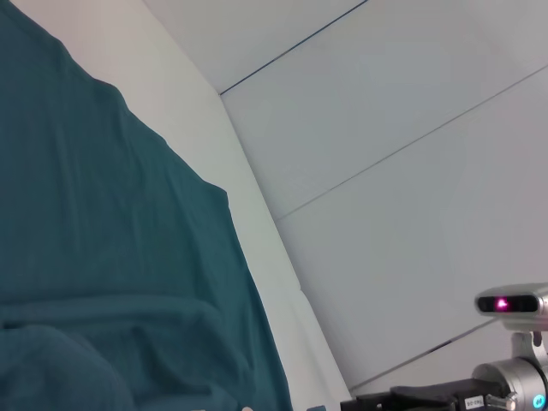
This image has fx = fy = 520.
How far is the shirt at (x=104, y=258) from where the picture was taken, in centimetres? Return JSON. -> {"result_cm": 41.2}
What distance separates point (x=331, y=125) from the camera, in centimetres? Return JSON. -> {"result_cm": 118.3}
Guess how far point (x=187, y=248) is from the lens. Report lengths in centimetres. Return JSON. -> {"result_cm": 57.5}
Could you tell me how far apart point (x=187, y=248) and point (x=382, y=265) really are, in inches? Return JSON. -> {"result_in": 21.8}
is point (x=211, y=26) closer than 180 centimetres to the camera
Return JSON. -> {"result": true}
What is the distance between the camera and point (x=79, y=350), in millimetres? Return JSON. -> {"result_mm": 277}
